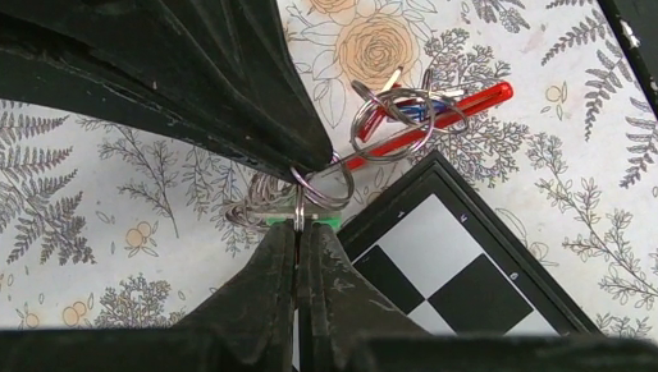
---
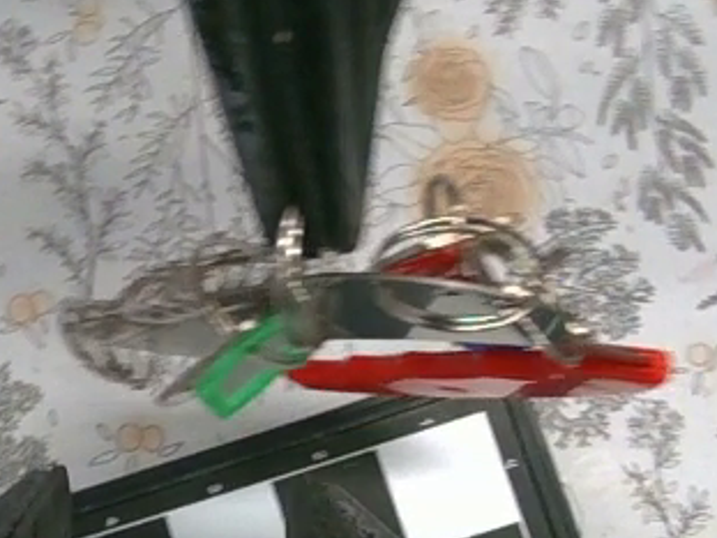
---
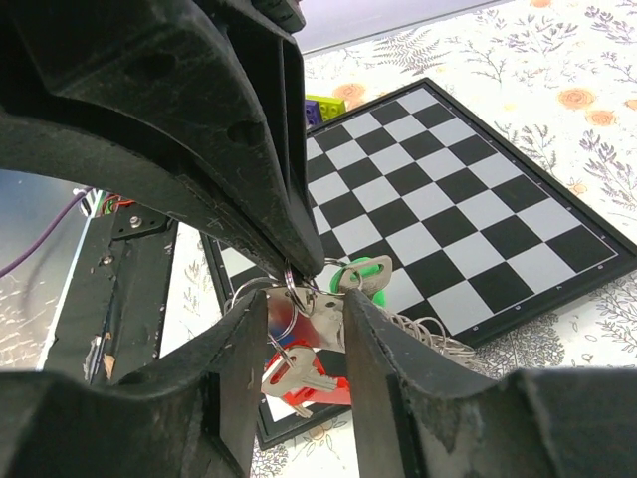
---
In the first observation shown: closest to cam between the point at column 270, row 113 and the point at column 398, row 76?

the point at column 270, row 113

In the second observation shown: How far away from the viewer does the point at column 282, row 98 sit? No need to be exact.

122 millimetres

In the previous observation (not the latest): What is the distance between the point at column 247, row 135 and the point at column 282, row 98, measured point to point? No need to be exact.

7 millimetres

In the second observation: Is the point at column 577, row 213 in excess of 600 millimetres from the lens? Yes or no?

no

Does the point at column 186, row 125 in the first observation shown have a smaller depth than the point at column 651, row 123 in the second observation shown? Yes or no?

yes

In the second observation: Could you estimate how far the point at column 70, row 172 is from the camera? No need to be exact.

354 millimetres

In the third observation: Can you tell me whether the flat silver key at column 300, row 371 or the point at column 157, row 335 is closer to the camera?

the flat silver key at column 300, row 371

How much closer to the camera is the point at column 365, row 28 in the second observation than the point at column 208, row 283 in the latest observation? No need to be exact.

295 millimetres

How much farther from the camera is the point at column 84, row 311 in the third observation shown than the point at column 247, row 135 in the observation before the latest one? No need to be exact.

311 millimetres

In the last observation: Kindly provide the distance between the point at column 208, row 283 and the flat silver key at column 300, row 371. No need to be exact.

273 millimetres

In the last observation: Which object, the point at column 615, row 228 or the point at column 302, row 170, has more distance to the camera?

the point at column 615, row 228

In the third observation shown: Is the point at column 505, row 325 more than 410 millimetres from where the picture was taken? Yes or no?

no

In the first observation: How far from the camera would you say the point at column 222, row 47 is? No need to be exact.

117 millimetres

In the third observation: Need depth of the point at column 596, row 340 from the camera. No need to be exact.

314 millimetres

